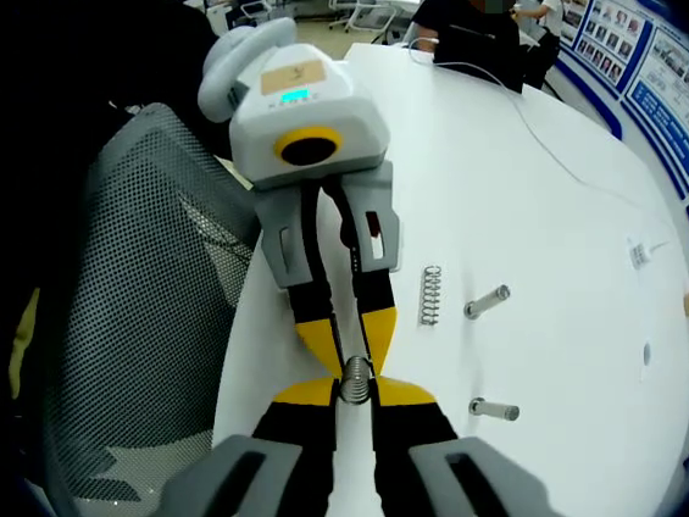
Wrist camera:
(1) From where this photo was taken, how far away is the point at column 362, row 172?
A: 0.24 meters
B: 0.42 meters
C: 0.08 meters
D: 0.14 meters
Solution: D
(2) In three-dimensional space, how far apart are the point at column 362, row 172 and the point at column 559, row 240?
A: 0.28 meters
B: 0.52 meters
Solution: A
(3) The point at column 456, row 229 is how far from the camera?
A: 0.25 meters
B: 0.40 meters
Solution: A
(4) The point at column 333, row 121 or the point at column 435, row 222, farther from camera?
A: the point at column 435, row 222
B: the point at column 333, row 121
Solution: A
